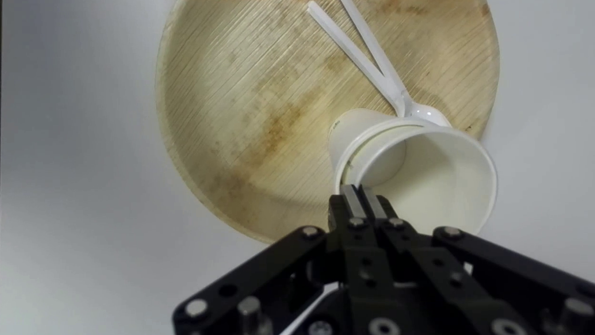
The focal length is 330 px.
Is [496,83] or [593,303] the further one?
[496,83]

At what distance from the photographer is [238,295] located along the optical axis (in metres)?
0.088

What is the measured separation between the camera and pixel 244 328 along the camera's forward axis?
84 mm

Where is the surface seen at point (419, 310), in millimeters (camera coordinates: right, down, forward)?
(33, 38, 88)

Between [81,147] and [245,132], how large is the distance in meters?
0.154

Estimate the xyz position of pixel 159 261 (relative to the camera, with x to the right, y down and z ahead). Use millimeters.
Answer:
(-141, 96, 332)

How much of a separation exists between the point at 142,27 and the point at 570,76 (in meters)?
0.376

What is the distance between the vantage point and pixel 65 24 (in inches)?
10.36

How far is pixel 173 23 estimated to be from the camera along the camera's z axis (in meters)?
0.219

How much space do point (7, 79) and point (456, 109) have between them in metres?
0.375

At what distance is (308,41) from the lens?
25.2 cm

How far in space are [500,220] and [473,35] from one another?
197 millimetres

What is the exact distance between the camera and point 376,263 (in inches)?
3.72

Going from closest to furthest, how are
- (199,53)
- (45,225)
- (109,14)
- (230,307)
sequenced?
(230,307), (199,53), (109,14), (45,225)

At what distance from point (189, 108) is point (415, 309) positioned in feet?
0.706

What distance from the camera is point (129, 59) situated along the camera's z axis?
0.274 metres

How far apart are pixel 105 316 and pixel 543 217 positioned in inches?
18.54

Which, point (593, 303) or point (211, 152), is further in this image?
point (211, 152)

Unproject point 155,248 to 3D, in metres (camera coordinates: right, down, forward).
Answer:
(-0.143, 0.082, 0.327)

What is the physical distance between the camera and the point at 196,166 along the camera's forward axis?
260 millimetres

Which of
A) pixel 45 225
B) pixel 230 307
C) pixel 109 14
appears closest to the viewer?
pixel 230 307

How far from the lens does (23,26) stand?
26.2 centimetres

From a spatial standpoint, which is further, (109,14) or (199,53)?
(109,14)
